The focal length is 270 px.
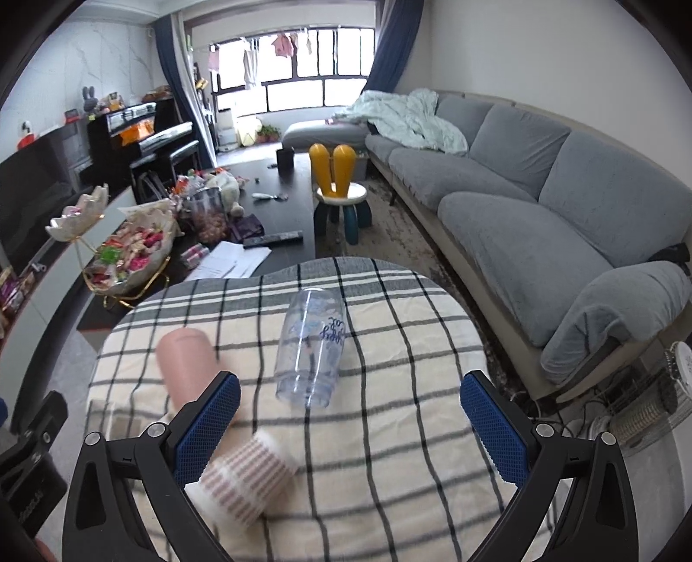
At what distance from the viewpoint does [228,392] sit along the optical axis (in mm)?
95

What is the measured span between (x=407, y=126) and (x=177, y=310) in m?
1.990

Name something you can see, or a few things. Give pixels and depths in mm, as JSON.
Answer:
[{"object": "pink cup", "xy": [186, 362], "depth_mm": 229}, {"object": "grey sofa", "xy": [540, 224], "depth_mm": 763}, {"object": "small yellow-eared stool", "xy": [340, 190], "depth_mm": 1200}]

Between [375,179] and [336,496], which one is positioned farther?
[375,179]

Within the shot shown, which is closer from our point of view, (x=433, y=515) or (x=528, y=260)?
(x=433, y=515)

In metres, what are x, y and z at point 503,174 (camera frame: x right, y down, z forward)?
(0.873, -0.698, 1.214)

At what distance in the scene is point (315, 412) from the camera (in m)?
0.263

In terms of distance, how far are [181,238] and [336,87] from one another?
4290mm

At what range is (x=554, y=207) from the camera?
90.3 centimetres

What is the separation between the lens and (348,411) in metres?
0.265

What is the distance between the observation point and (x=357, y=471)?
217 mm

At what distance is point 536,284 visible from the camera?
544 millimetres

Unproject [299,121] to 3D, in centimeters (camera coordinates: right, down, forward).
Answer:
(-83.5, -292.0, 366.9)

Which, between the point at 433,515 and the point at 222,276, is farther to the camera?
the point at 222,276

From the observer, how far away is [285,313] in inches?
14.16

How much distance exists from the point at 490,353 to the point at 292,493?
886mm

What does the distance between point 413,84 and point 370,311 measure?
324.3cm

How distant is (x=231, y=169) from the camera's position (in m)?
1.212
